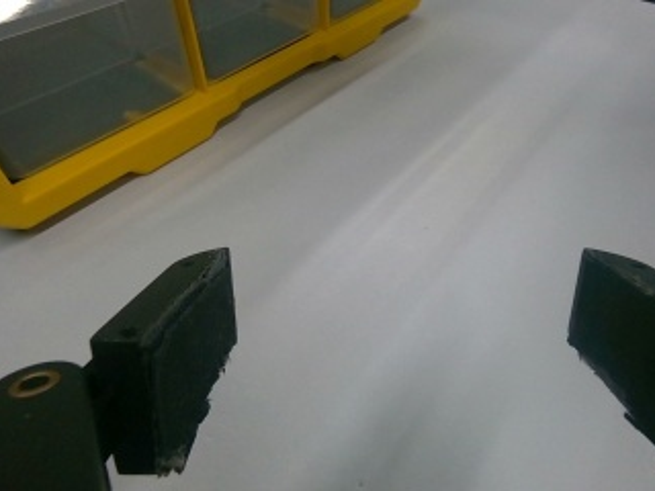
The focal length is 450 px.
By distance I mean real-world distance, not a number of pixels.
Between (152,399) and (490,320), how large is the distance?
0.579ft

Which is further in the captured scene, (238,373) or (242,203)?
(242,203)

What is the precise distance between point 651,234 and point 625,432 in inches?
5.05

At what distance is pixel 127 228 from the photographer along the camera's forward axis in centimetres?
25.2

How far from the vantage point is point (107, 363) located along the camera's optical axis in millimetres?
68

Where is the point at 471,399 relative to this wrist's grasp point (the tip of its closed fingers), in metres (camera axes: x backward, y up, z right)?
(-0.072, -0.058, 0.042)

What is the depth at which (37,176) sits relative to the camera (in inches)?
9.48

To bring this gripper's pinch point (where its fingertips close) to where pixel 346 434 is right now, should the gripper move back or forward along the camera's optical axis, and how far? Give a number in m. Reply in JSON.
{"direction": "forward", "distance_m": 0.065}

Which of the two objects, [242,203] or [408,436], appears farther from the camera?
[242,203]

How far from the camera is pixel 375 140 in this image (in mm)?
301

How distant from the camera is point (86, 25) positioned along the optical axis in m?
0.22

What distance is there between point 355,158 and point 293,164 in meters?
0.04

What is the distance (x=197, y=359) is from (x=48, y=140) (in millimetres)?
210

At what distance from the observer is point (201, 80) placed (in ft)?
0.94

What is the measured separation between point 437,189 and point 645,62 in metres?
0.28

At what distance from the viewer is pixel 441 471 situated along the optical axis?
0.547ft

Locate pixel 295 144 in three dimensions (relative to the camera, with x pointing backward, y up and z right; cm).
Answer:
(-29.9, 6.7, -2.0)

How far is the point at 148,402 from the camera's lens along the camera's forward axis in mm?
68

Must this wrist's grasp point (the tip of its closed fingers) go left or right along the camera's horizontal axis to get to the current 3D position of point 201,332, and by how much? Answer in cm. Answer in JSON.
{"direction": "left", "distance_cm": 4.1}

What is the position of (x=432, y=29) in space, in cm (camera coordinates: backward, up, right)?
(-41.2, 20.4, 10.0)

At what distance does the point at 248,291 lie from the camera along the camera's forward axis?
0.22 m

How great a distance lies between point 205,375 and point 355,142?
238 millimetres

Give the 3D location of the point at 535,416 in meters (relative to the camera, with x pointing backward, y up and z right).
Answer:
(-0.179, -0.072, 0.087)

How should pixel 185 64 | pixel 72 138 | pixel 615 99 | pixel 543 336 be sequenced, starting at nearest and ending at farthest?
1. pixel 543 336
2. pixel 72 138
3. pixel 185 64
4. pixel 615 99

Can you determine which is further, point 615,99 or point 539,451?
point 615,99

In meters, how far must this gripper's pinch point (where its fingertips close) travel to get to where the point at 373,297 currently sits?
0.11

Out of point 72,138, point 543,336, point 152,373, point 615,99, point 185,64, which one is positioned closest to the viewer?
point 152,373
